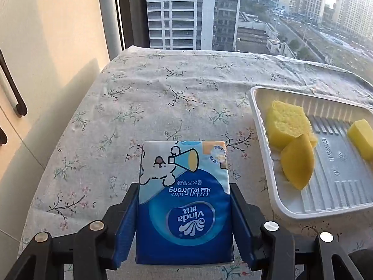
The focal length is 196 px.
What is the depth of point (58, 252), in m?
0.061
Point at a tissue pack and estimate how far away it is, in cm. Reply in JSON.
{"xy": [184, 202], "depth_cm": 10.0}
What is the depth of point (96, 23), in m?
0.425
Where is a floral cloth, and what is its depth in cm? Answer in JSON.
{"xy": [153, 95], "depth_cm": 29.8}
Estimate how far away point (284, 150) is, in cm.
19.9
